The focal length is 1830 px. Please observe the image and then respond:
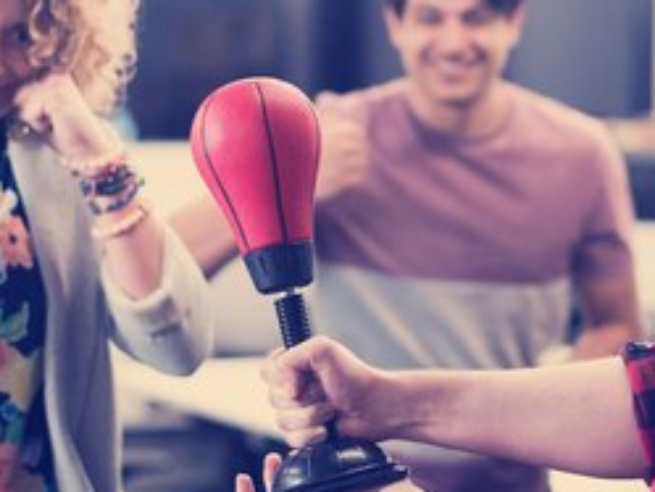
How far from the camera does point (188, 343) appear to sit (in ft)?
6.63

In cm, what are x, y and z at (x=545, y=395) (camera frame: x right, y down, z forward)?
(19, 13, 156)

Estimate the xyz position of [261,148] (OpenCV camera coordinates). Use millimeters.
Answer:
(-51, -76, 1437)

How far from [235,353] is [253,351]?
5 cm

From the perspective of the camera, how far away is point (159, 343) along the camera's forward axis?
200cm

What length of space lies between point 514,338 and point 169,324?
0.83 metres

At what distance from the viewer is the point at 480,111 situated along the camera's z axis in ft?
9.07

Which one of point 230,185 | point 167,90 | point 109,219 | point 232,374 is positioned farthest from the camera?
point 167,90

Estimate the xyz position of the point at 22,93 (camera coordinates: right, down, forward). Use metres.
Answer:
(-0.33, -0.17, 1.99)

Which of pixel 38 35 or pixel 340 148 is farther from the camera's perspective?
pixel 340 148

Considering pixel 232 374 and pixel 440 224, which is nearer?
pixel 440 224

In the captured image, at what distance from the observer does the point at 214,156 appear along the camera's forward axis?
145 centimetres

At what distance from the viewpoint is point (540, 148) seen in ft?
9.09

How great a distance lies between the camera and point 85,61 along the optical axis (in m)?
2.09

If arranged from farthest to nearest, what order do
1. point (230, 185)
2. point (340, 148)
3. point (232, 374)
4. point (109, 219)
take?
1. point (232, 374)
2. point (340, 148)
3. point (109, 219)
4. point (230, 185)

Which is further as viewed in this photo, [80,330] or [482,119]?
[482,119]

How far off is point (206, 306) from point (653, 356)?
27.3 inches

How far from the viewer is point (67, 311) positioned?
1.98 m

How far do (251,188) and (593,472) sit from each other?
0.38 m

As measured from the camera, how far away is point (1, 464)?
6.34ft

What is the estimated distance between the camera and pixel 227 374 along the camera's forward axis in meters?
4.16

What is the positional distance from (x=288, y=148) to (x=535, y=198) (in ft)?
4.35

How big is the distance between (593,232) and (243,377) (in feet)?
4.88
